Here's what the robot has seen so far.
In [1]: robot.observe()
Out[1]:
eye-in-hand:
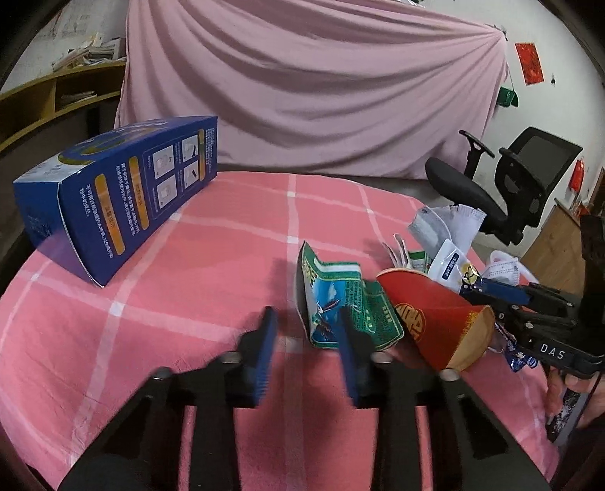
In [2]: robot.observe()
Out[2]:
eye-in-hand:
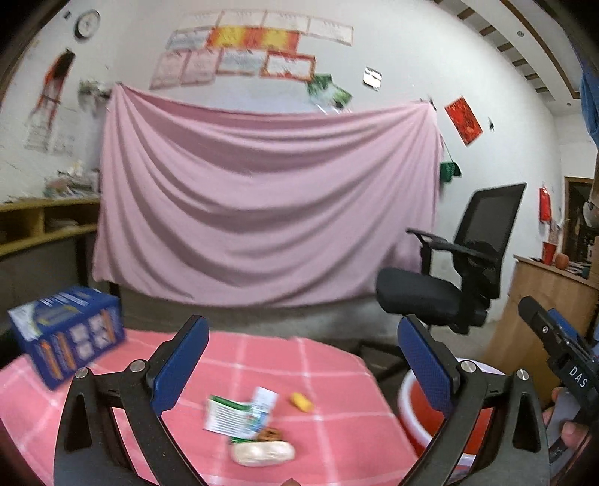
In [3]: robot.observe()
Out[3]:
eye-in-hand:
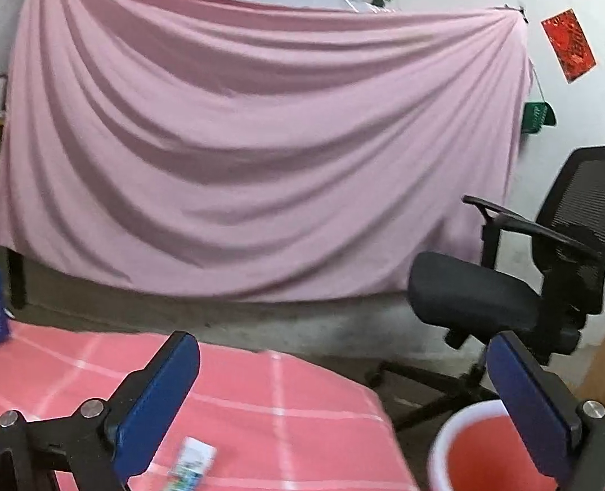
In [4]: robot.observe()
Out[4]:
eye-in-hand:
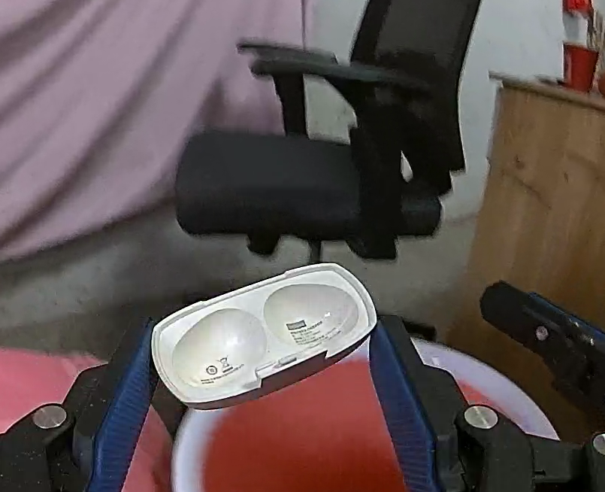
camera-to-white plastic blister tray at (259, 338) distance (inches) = 4.4
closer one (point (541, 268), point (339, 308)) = point (339, 308)
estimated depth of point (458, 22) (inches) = 24.0
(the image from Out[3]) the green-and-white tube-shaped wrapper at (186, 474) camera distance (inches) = 7.6
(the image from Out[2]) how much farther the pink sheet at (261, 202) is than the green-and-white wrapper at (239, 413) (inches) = 31.6
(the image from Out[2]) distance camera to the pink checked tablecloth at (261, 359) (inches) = 13.4
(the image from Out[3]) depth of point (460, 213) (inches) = 44.0
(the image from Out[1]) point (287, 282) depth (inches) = 6.1
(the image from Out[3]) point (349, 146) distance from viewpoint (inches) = 40.5
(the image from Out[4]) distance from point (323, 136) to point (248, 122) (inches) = 12.0
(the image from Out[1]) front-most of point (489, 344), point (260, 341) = point (260, 341)
